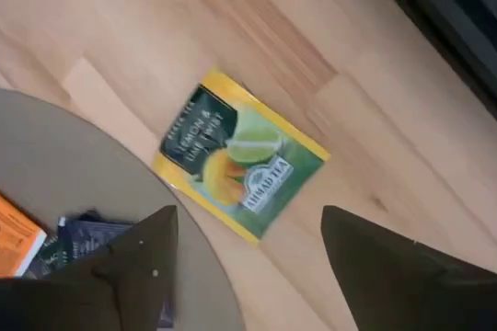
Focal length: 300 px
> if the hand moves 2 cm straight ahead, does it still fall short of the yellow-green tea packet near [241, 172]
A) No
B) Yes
B
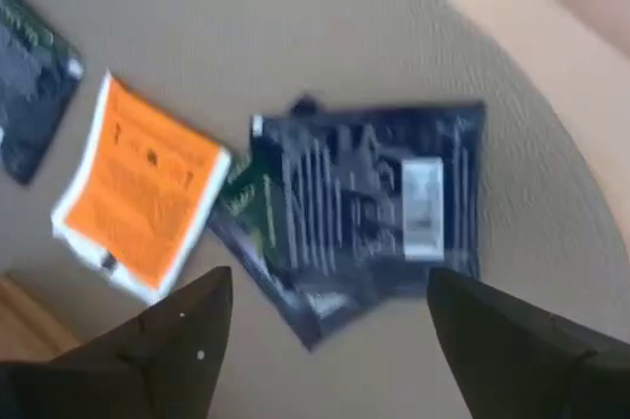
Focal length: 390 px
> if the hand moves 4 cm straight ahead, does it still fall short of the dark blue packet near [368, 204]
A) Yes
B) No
B
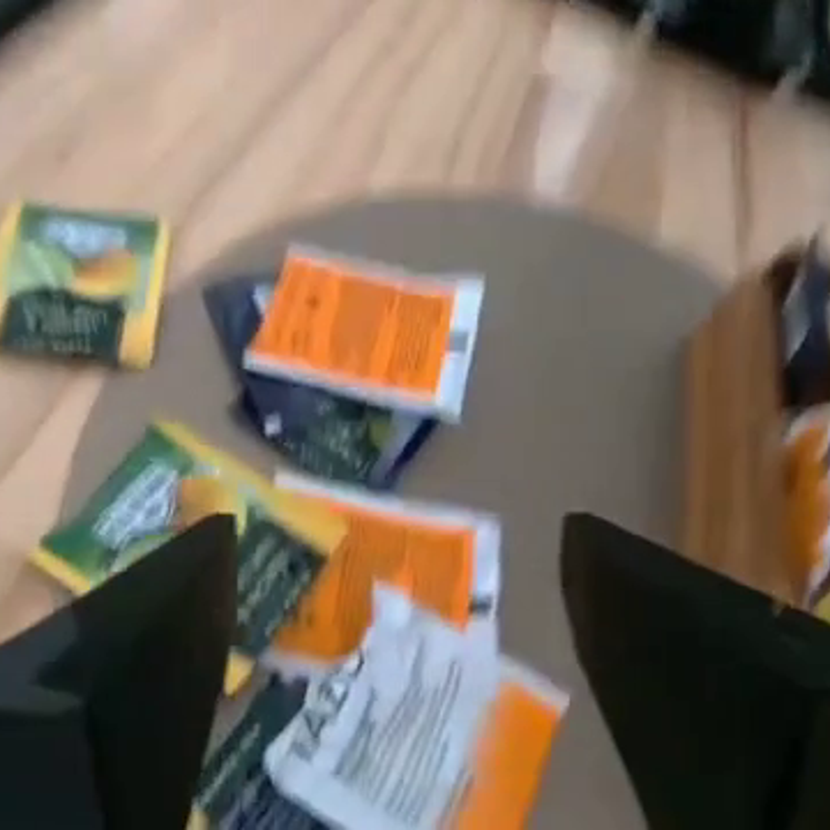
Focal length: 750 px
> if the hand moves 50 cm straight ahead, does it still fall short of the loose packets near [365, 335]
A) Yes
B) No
B
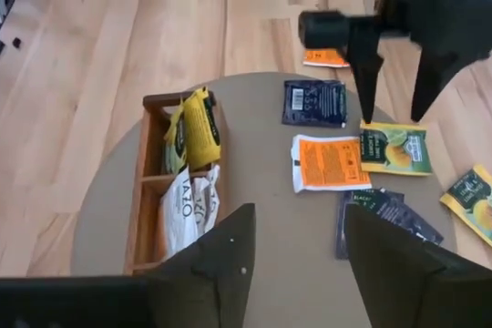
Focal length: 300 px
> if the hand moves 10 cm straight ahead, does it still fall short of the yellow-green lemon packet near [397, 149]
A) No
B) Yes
B
